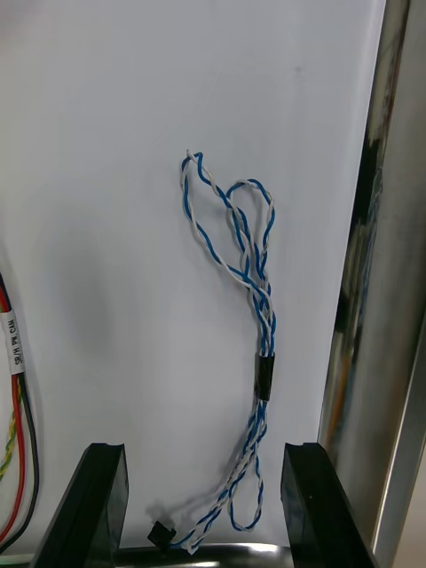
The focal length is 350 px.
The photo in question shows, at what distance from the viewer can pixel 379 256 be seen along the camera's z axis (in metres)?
0.119

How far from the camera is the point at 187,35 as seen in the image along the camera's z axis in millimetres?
102

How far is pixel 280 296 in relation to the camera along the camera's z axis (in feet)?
0.428

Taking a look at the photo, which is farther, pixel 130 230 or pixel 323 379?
pixel 323 379

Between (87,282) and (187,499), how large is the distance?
0.353 feet

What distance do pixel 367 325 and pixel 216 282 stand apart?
0.057m

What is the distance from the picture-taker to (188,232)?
0.120 m

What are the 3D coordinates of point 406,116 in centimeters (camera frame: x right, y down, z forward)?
(6.1, -5.0, 10.5)

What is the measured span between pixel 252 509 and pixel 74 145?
0.169 m

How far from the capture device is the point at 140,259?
0.121m

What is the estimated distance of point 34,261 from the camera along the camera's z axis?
4.64 inches

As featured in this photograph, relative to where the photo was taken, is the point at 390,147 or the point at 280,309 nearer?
the point at 390,147

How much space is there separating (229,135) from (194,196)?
2.2cm

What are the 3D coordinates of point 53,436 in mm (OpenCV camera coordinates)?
(-61, 61, 139)

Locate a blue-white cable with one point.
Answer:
(251, 292)

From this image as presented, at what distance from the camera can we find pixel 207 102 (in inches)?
4.27

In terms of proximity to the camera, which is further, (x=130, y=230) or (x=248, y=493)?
(x=248, y=493)

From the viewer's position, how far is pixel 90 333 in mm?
127
